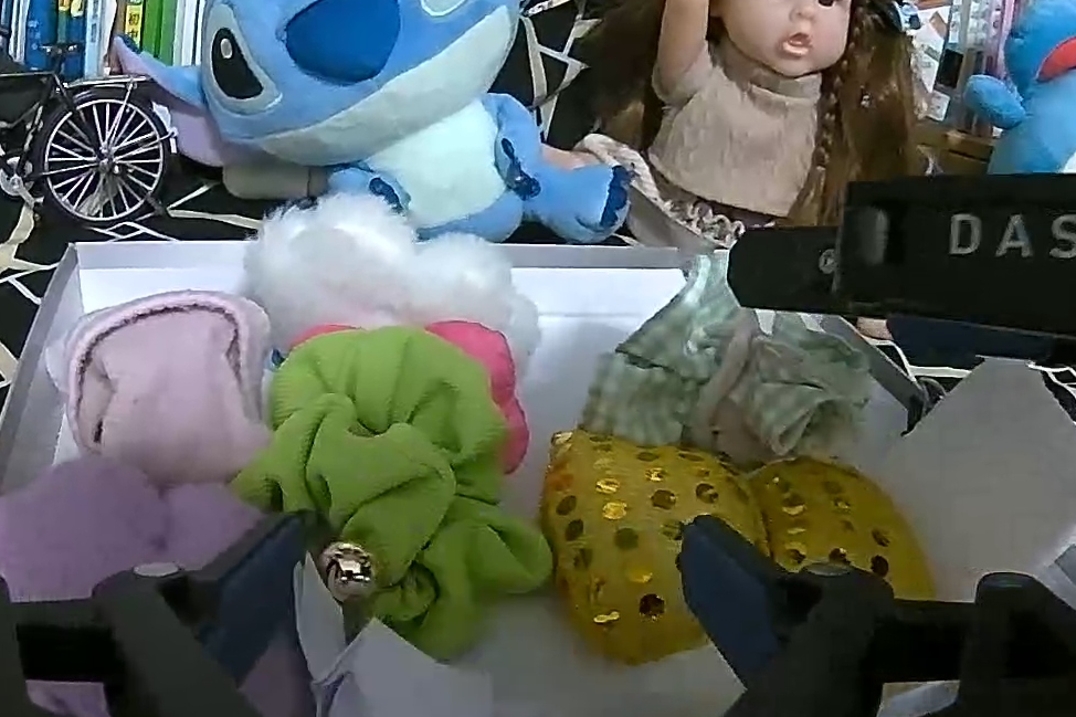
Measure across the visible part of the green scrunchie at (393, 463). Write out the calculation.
Physical size ≈ 9.0 cm
Opposite edges: (283, 361), (537, 588)
Size in pixels = √((537 − 283)² + (588 − 361)²) = 341 px
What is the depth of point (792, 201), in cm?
42.3
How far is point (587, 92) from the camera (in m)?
0.46
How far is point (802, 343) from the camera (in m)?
0.23
